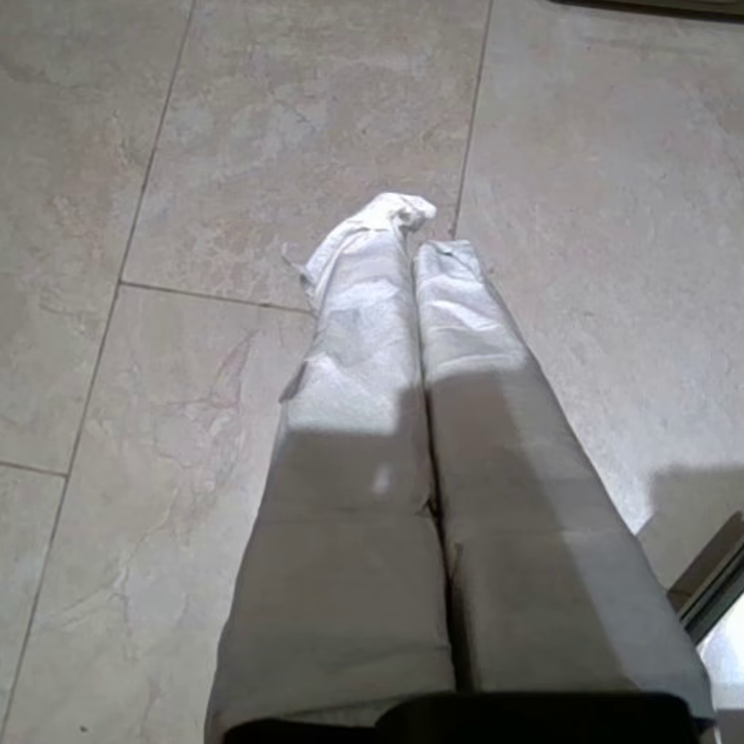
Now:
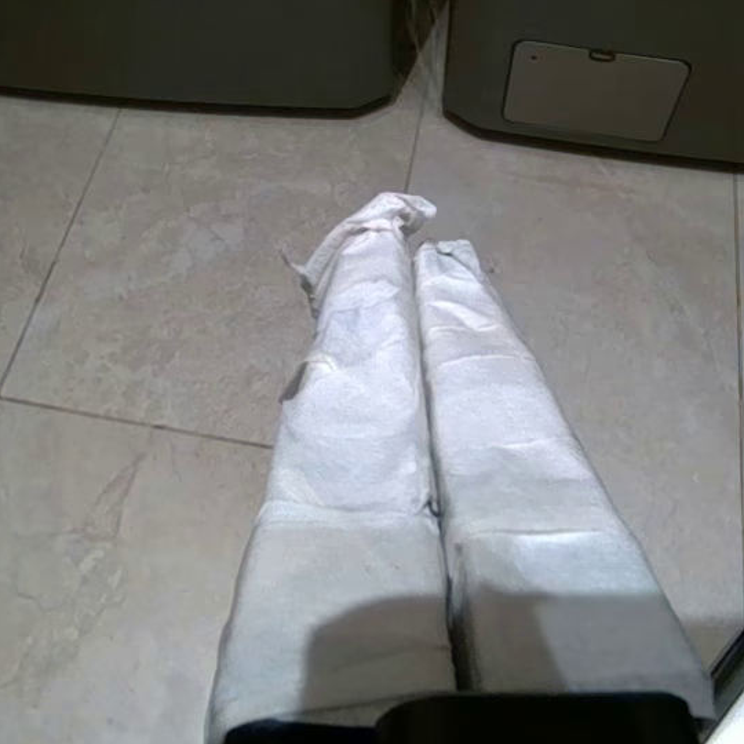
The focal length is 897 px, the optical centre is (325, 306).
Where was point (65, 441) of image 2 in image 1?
[184, 321]
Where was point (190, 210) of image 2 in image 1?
[275, 91]
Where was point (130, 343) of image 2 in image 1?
[232, 227]
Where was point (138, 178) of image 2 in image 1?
[222, 60]
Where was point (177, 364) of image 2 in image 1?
[276, 246]
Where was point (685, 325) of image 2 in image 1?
out of view
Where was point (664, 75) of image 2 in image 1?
out of view
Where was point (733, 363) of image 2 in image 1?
out of view
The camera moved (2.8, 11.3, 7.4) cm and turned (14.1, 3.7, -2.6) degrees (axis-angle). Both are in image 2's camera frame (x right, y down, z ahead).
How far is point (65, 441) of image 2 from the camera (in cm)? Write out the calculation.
Match in image 1: (184, 321)
Lens distortion: small
With the camera's turn undone = (184, 321) rotated by (-14.1, -3.7, 2.6) degrees = (112, 541)
Shift in y = 541 − 441 = 100 px
Pixels from centre = 541 − 306 = 235 px
Depth = (focal length × move down − pixels from centre × move ahead) ÷ shift = (897 × 11.3 − 235 × 7.4) ÷ 100 = (10136.1 − 1739) ÷ 100 = 8397.1 ÷ 100 = 84.0 cm
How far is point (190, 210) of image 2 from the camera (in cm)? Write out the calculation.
Match in image 1: (275, 91)
Lens distortion: small
With the camera's turn undone = (275, 91) rotated by (-14.1, -3.7, 2.6) degrees = (223, 312)
Shift in y = 312 − 210 = 102 px
Pixels from centre = 312 − 306 = 6 px
Depth = (focal length × move down − pixels from centre × move ahead) ÷ shift = (897 × 11.3 − 6 × 7.4) ÷ 102 = (10136.1 − 44.4) ÷ 102 = 10091.7 ÷ 102 = 98.9 cm
